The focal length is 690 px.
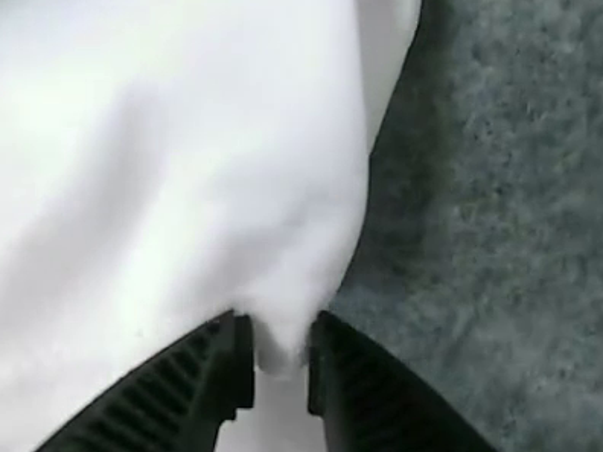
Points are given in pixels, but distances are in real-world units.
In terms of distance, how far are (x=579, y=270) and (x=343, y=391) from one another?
0.05m

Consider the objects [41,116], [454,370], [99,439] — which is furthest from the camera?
[454,370]

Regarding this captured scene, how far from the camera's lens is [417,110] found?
0.13 meters

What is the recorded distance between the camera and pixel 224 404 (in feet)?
0.38

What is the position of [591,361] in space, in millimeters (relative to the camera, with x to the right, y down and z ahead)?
(56, 26, 134)

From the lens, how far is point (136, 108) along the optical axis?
0.384 feet

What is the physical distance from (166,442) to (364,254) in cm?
5.8

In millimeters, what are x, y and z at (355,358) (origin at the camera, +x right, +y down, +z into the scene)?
(9, 22, 115)

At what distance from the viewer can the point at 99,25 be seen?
11.6 cm

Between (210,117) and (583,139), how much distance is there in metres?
0.07

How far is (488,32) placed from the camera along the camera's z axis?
4.89 inches

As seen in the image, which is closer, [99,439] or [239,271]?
[99,439]

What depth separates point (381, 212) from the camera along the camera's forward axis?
0.14 m

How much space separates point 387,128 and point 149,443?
0.234 feet

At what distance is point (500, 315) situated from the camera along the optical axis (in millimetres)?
136

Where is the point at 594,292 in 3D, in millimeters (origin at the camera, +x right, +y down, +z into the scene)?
(55, 13, 131)

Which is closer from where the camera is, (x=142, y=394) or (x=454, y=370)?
(x=142, y=394)

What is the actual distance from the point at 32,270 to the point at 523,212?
0.301 feet

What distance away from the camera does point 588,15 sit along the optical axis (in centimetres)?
12.1

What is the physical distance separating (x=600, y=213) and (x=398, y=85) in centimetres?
4.4

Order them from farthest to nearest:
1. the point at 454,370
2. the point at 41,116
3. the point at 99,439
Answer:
the point at 454,370 > the point at 41,116 > the point at 99,439

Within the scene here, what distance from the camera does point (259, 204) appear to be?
120mm
